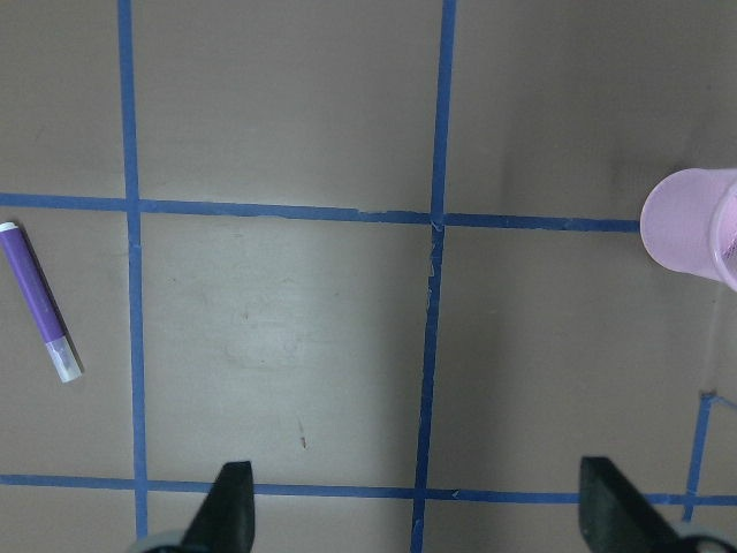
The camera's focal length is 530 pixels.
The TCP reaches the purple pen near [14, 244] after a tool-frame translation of 0.292 m to the left, 0.055 m up and 0.259 m forward.
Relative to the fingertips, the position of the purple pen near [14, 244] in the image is higher.
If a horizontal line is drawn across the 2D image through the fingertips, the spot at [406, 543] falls below it.
